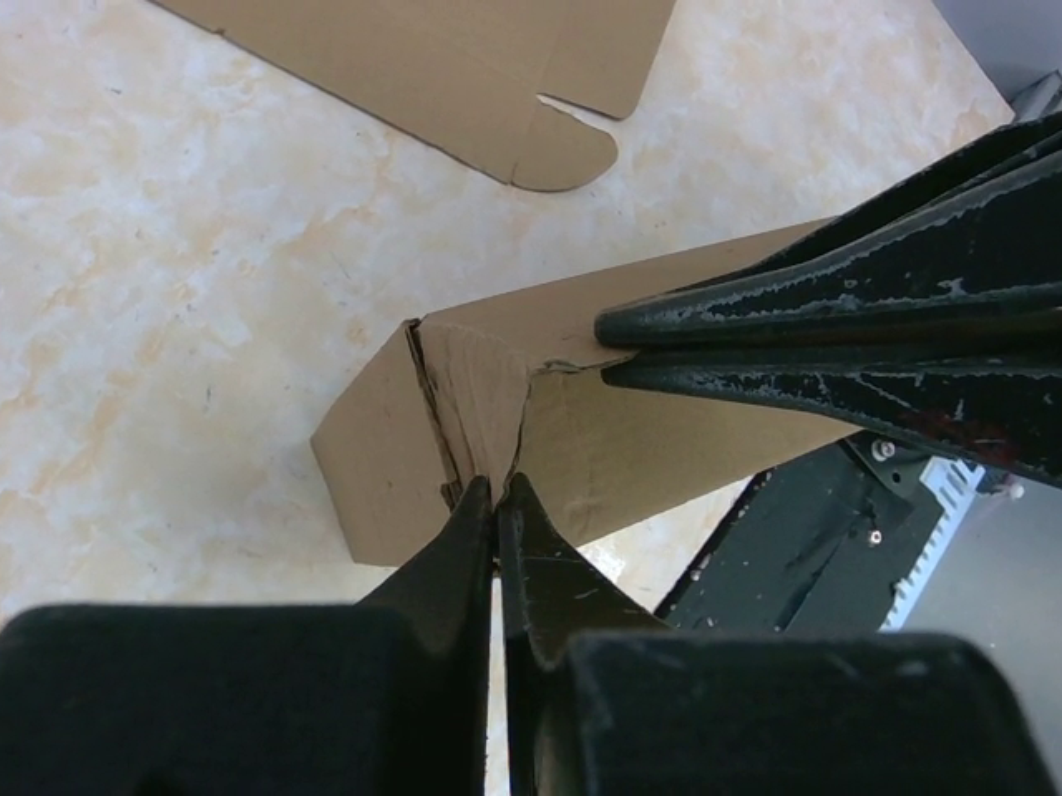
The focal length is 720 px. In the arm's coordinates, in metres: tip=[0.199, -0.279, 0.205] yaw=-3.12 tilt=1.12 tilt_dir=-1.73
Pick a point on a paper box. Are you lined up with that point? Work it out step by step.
Paper box: pixel (477, 398)
Spot straight below the gripper: (356, 528)
Offset right in the picture ≈ -0.007 m (as if seen from straight overhead; perspective puts the point's pixel right of the landing spot)
Offset up in the picture ≈ 0.018 m
Picture right, in the arm's axes = (cos(yaw), sin(yaw)) = (cos(-3.12), sin(-3.12)) = (-1.000, -0.022)
Picture up, in the arm's axes = (-sin(yaw), cos(yaw)) = (0.022, -1.000)
Move = offset right × picture right + offset up × picture up = -0.007 × (-1.000, -0.022) + 0.018 × (0.022, -1.000) = (0.007, -0.018) m
New position = tip + move = (0.199, -0.279) + (0.007, -0.018) = (0.206, -0.297) m
Length of the move = √(0.007² + (-0.018)²) = 0.019 m
Lined up (within 0.02 m)? 0.019 < 0.02, so yes
